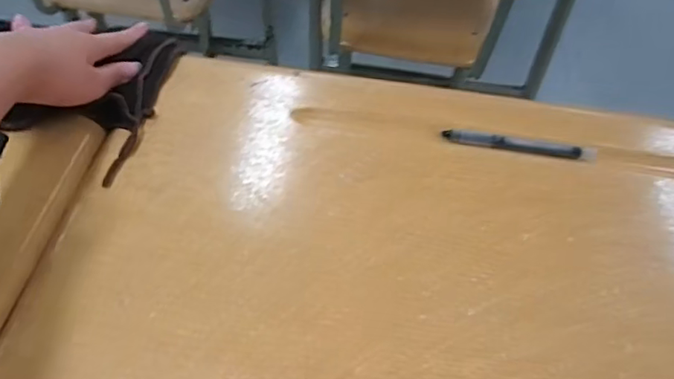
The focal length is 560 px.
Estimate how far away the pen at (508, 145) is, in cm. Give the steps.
Edges: (440, 134), (593, 155)
Real span across the line of sight ≈ 11.7 cm
Span in the image = sqrt((593 - 440)^2 + (155 - 134)^2) = 154 px
Depth = focal length * real span / span in the image = 560 * 11.7 / 154 = 42.5 cm
